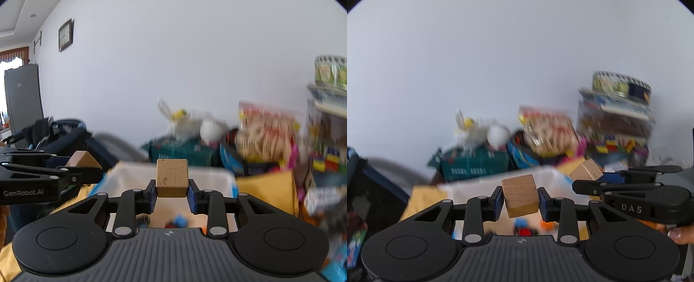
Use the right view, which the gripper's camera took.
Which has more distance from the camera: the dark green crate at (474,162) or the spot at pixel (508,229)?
Probably the dark green crate at (474,162).

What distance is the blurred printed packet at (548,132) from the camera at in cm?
The blurred printed packet at (548,132) sits about 61.4 centimetres away.

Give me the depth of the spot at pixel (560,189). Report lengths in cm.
39.5 centimetres.

